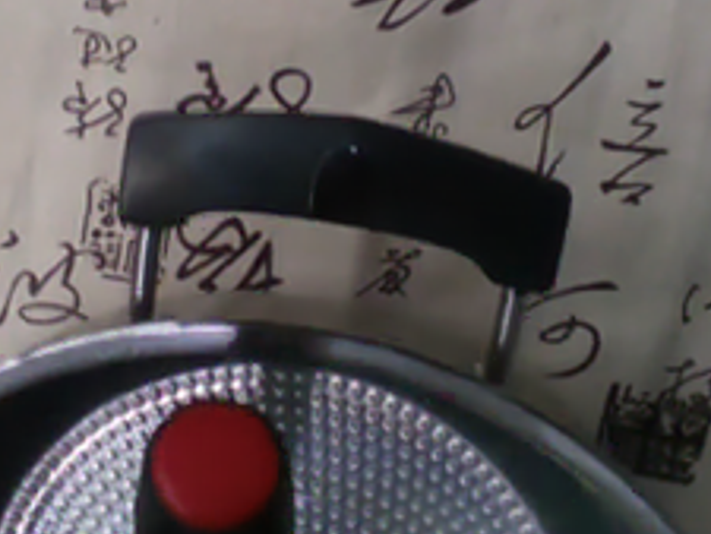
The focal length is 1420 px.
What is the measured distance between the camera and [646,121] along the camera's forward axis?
427mm

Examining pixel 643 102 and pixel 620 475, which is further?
pixel 643 102

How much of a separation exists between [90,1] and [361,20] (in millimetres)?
81

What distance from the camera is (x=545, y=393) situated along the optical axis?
0.453 metres

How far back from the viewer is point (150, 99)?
0.428 metres

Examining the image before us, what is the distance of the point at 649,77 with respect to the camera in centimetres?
42.4

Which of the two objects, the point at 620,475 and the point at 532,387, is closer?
the point at 620,475

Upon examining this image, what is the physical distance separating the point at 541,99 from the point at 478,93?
19 mm

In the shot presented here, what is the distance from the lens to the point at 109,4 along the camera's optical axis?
1.371 ft

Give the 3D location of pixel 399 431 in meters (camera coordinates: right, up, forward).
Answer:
(0.013, -0.051, 0.449)

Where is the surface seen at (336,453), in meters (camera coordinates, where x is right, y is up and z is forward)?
(-0.006, -0.058, 0.452)

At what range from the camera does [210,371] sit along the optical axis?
0.446 m

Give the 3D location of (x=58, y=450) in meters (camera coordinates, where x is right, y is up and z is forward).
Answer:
(-0.096, -0.059, 0.457)

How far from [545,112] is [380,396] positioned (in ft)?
0.328

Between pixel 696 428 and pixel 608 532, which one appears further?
pixel 696 428

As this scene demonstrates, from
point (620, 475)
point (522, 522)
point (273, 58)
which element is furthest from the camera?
point (522, 522)

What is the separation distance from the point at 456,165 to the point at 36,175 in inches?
6.59

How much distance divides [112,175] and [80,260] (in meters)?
0.030

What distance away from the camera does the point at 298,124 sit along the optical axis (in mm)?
320

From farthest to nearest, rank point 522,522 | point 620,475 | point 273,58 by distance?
point 522,522, point 273,58, point 620,475

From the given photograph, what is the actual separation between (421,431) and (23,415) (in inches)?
4.85

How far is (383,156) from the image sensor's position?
1.053 feet

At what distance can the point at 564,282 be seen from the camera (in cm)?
44.3
